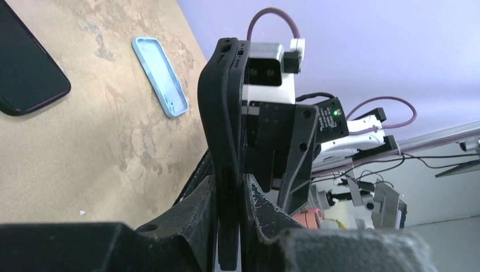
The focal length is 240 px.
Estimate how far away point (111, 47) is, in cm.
37.2
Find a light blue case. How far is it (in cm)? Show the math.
Location: (147, 46)
Opposite edges: (142, 37), (180, 114)
Size in pixels = √((180 - 142)² + (114 - 37)²) = 86 px
Actual size ≈ 15.6 cm
Depth = focal length × actual size / size in pixels = 240 × 15.6 / 86 = 43.5 cm
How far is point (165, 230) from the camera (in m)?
0.07
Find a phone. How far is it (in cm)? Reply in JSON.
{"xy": [34, 80], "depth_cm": 24.6}
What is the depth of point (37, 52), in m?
0.26
